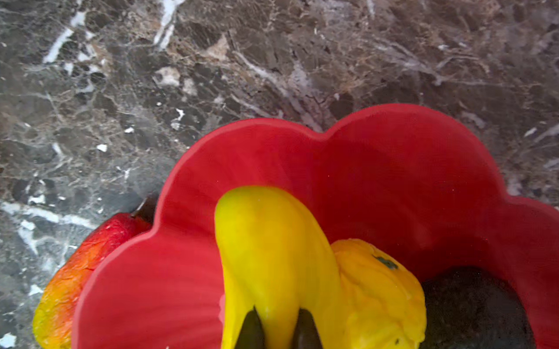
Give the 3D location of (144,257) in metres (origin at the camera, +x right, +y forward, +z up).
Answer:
(-0.066, 0.145, -0.037)

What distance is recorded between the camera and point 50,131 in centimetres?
18.3

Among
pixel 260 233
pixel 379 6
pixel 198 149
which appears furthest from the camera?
pixel 379 6

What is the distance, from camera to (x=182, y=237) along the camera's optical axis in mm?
152

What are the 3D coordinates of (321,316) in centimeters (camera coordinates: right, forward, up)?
(1.4, 10.4, -4.5)

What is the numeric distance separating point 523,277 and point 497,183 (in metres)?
0.06

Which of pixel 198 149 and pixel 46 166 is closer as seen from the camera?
pixel 198 149

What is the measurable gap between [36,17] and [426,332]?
28.1 cm

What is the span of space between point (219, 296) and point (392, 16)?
0.19m

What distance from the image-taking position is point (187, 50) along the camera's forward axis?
0.18 m

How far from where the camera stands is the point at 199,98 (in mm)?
182

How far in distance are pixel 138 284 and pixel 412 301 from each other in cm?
13.0

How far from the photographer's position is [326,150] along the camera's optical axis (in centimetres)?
14.4

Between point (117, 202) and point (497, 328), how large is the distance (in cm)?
21.7

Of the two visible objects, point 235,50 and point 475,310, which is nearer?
point 475,310

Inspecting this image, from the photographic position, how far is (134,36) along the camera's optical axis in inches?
7.07

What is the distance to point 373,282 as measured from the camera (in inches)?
5.28

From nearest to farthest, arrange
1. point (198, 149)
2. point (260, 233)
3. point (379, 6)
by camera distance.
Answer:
point (260, 233)
point (198, 149)
point (379, 6)

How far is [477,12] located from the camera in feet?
0.59

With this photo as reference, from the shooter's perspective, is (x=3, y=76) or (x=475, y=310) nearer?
(x=475, y=310)

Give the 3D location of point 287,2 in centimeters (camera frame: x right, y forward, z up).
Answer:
(0.5, 17.9, 10.1)

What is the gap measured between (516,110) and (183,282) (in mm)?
221

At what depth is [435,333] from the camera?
0.490 feet
